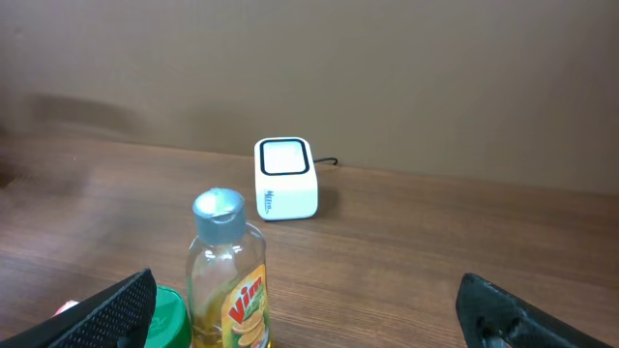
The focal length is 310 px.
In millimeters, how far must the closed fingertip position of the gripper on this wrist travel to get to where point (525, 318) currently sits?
55

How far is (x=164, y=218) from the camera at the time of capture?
0.469 m

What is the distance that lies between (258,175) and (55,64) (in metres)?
0.630

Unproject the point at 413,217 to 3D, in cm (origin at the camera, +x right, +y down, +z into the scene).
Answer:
(16.2, 6.6, 47.4)

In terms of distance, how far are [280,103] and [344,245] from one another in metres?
0.331

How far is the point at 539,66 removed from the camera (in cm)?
48.8

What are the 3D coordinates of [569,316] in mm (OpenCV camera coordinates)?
(265, 145, 314)

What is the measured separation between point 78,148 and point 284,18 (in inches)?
22.49

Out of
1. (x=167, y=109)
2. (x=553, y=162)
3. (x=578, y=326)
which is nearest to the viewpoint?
(x=578, y=326)

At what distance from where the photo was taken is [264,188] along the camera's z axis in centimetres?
44.5

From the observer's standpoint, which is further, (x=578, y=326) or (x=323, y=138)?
(x=323, y=138)

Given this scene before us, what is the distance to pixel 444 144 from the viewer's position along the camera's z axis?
579 mm

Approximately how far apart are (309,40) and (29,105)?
0.759 meters

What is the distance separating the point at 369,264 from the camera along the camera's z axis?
38.1 centimetres

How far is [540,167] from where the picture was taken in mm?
553

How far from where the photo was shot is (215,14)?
0.581 metres

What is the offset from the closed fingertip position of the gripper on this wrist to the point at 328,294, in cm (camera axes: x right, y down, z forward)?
(2.4, 9.6, 24.3)

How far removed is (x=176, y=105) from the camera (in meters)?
0.688

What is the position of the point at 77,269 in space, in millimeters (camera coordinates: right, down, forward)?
(-272, 114, 370)

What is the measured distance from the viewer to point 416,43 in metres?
0.518

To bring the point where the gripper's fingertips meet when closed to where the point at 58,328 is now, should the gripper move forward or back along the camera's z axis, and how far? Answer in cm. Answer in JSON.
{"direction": "back", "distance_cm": 3.4}

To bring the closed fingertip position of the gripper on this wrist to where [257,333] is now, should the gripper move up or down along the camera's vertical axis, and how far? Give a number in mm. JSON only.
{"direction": "down", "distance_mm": 83}

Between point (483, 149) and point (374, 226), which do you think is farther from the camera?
point (483, 149)

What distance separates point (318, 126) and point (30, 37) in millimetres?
690

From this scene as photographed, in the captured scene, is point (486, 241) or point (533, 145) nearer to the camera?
point (486, 241)

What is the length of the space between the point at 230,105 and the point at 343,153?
10.04 inches

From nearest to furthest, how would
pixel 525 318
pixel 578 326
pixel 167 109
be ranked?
pixel 525 318, pixel 578 326, pixel 167 109
